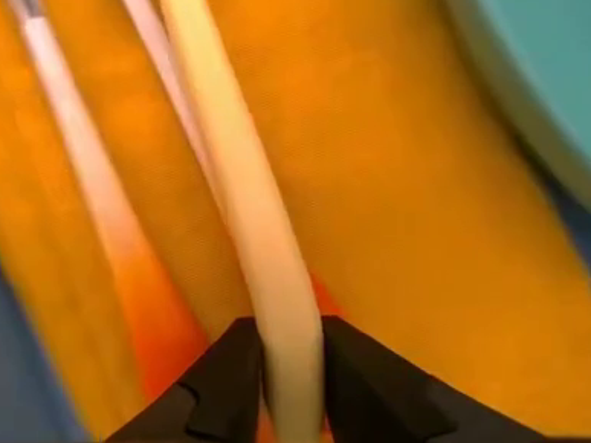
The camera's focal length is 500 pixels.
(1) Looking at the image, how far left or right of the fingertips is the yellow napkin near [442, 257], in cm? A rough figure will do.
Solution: 4 centimetres to the right
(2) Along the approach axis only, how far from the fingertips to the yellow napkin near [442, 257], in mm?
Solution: roughly 15 millimetres
